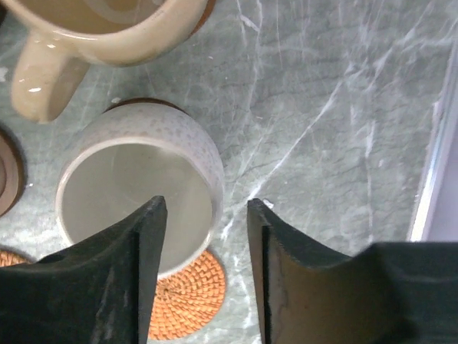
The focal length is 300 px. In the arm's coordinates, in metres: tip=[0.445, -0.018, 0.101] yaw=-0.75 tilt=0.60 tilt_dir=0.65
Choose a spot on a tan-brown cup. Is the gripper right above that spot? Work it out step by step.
Tan-brown cup: at (126, 39)
Spot straight below the gripper: (211, 198)
Offset right in the picture ≈ -0.036 m
Offset up in the picture ≈ 0.073 m
Picture right, in the arm's axes = (cos(yaw), sin(yaw)) = (cos(-0.75), sin(-0.75)) = (0.732, -0.682)
Picture up, in the arm's axes = (-sin(yaw), cos(yaw)) = (0.682, 0.732)
Move = offset right × picture right + offset up × picture up = -0.036 × (0.732, -0.682) + 0.073 × (0.682, 0.732) = (0.023, 0.078) m
Goal = tip + move = (0.445, -0.018) + (0.023, 0.078) = (0.468, 0.060) m
Length of the move = √(0.023² + 0.078²) = 0.081 m
Lined up (within 0.02 m)? 0.081 ≥ 0.02, so no
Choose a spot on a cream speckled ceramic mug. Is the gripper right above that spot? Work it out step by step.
Cream speckled ceramic mug: at (143, 150)
Spot straight below the gripper: (211, 198)
Offset right in the picture ≈ -0.044 m
Offset up in the picture ≈ 0.004 m
Picture right, in the arm's axes = (cos(yaw), sin(yaw)) = (cos(-0.75), sin(-0.75)) = (0.732, -0.682)
Picture up, in the arm's axes = (-sin(yaw), cos(yaw)) = (0.682, 0.732)
Move = offset right × picture right + offset up × picture up = -0.044 × (0.732, -0.682) + 0.004 × (0.682, 0.732) = (-0.029, 0.033) m
Goal = tip + move = (0.445, -0.018) + (-0.029, 0.033) = (0.416, 0.015) m
Length of the move = √((-0.029)² + 0.033²) = 0.044 m
Lined up (within 0.02 m)? 0.044 ≥ 0.02, so no
